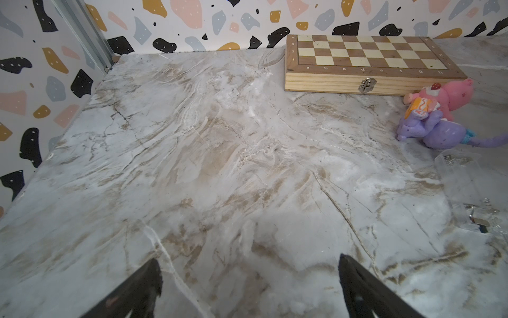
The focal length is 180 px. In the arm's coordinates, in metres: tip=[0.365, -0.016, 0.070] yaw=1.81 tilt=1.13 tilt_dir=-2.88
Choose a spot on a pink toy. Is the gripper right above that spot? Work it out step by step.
Pink toy: at (454, 95)
Going straight down, the gripper lands at: (254, 283)
Offset right in the picture ≈ 0.254 m
Offset up in the picture ≈ 0.183 m
Picture right, in the arm's axes = (cos(yaw), sin(yaw)) = (cos(1.81), sin(1.81)) = (-0.237, 0.972)
Picture up, in the arm's axes = (-sin(yaw), cos(yaw)) = (-0.972, -0.237)
Move = offset right * picture right + offset up * picture up = 0.254 * (-0.237, 0.972) + 0.183 * (-0.972, -0.237) = (-0.238, 0.204) m
Goal = tip + move = (0.365, -0.016) + (-0.238, 0.204) = (0.127, 0.188) m
Distance to move = sqrt((-0.238)^2 + 0.204^2) = 0.313 m
Lined up (within 0.02 m)? 0.313 >= 0.02, so no
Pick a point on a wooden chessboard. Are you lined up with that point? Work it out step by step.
Wooden chessboard: at (329, 62)
Going straight down, the gripper lands at: (254, 283)
Offset right in the picture ≈ 0.116 m
Offset up in the picture ≈ 0.259 m
Picture right, in the arm's axes = (cos(yaw), sin(yaw)) = (cos(1.81), sin(1.81)) = (-0.237, 0.972)
Picture up, in the arm's axes = (-sin(yaw), cos(yaw)) = (-0.972, -0.237)
Move = offset right * picture right + offset up * picture up = 0.116 * (-0.237, 0.972) + 0.259 * (-0.972, -0.237) = (-0.279, 0.051) m
Goal = tip + move = (0.365, -0.016) + (-0.279, 0.051) = (0.086, 0.035) m
Distance to move = sqrt((-0.279)^2 + 0.051^2) = 0.284 m
Lined up (within 0.02 m)? 0.284 >= 0.02, so no
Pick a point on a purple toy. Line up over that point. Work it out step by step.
Purple toy: at (443, 134)
Going straight down, the gripper lands at: (254, 283)
Offset right in the picture ≈ 0.206 m
Offset up in the picture ≈ 0.124 m
Picture right, in the arm's axes = (cos(yaw), sin(yaw)) = (cos(1.81), sin(1.81)) = (-0.237, 0.972)
Picture up, in the arm's axes = (-sin(yaw), cos(yaw)) = (-0.972, -0.237)
Move = offset right * picture right + offset up * picture up = 0.206 * (-0.237, 0.972) + 0.124 * (-0.972, -0.237) = (-0.169, 0.171) m
Goal = tip + move = (0.365, -0.016) + (-0.169, 0.171) = (0.196, 0.155) m
Distance to move = sqrt((-0.169)^2 + 0.171^2) = 0.240 m
Lined up to begin with (within 0.02 m)? 0.240 >= 0.02, so no
